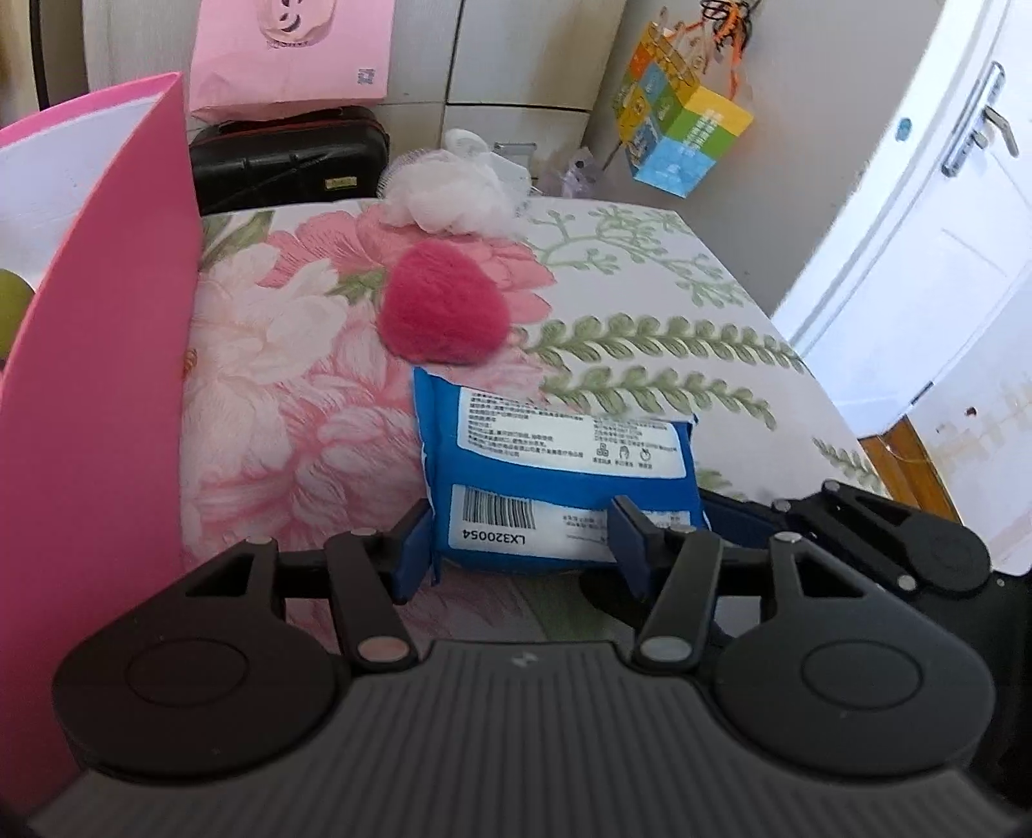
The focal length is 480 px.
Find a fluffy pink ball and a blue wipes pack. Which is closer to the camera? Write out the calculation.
Fluffy pink ball: pixel (446, 310), depth ≈ 19.9 cm
Blue wipes pack: pixel (562, 477), depth ≈ 16.2 cm
Comparison: 16.2 < 19.9
Closer: blue wipes pack
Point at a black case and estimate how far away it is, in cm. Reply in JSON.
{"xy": [291, 155], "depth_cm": 58.2}
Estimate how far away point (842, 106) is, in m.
0.43
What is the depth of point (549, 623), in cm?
15.7
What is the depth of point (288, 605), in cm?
13.6
